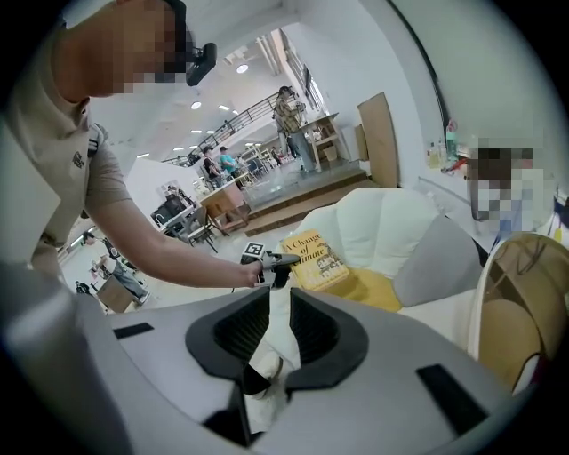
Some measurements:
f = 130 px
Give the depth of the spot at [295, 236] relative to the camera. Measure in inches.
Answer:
21.7 in, roughly.
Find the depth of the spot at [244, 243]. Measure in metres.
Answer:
I'd estimate 1.801 m.
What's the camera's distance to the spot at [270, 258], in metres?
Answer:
The camera is 0.435 m from the spot at [270, 258].
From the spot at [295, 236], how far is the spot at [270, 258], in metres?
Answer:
roughly 0.160 m
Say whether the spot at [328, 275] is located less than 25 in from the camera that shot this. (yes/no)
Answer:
yes
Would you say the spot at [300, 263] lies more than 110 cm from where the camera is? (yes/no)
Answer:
no
